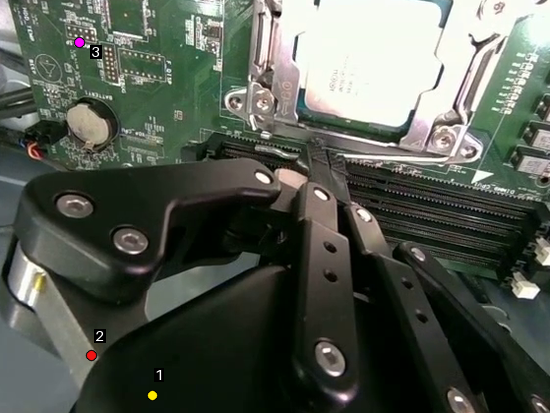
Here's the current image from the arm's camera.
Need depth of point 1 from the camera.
55 mm.
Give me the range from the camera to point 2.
62 mm.
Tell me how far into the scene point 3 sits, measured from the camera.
158 mm.
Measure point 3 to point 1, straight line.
153 mm.
